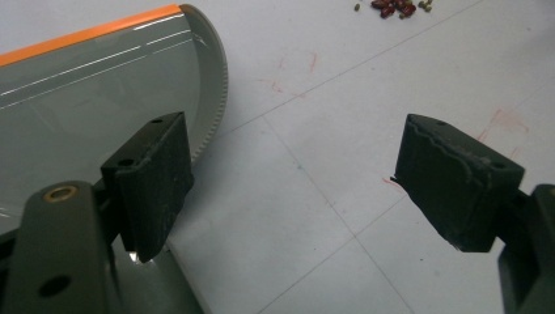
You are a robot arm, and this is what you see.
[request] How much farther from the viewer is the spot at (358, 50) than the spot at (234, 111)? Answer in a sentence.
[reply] The spot at (358, 50) is 34 millimeters farther back.
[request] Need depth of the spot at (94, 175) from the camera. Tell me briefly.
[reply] Roughly 154 millimeters.
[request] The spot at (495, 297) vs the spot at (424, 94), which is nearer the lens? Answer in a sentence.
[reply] That's the spot at (495, 297).
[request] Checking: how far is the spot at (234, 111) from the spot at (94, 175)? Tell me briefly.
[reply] Close to 87 millimeters.
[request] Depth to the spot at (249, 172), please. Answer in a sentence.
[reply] It's about 166 millimeters away.
